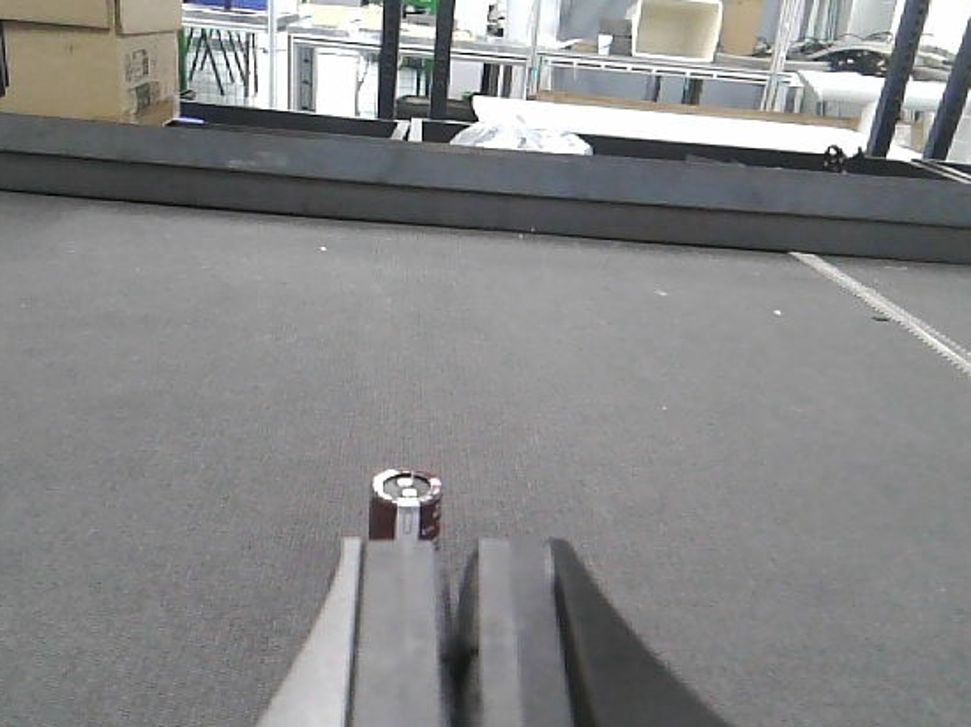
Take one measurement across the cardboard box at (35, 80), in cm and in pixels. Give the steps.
Real size: about 8.4 cm
Opposite edges: (33, 113), (39, 25)
Apparent size = sqrt((39 - 33)^2 + (113 - 25)^2) = 88 px
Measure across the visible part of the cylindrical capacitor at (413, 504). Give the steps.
Real size: about 2.8 cm
Opposite edges: (371, 504), (440, 504)
Apparent size = 440 - 371 = 69 px
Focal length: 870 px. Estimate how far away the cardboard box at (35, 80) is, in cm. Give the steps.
Depth = focal length * real size / apparent size = 870 * 8.4 / 88 = 83.0 cm
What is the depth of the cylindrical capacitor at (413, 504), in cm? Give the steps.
Depth = focal length * real size / apparent size = 870 * 2.8 / 69 = 35.3 cm
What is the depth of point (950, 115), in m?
1.839
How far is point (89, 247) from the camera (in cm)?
73.4
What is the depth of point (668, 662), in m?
0.338
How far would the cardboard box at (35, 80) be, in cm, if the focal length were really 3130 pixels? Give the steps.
Depth = focal length * real size / apparent size = 3130 * 8.4 / 88 = 298.8 cm
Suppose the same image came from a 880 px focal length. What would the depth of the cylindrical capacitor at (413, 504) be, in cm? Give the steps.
Depth = focal length * real size / apparent size = 880 * 2.8 / 69 = 35.7 cm
